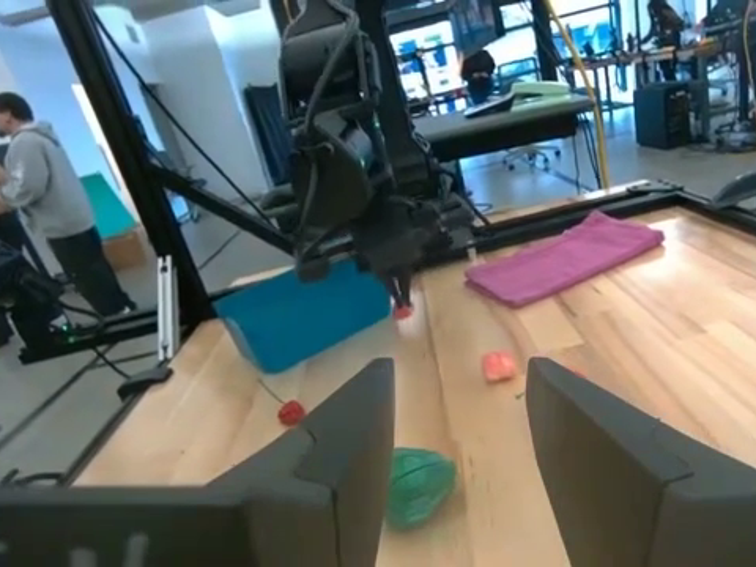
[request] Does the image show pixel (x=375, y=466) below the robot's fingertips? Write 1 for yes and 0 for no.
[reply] 1
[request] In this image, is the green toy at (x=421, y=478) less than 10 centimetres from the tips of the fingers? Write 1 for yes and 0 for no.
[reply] 0
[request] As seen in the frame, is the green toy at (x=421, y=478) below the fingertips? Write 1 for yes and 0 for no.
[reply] 1
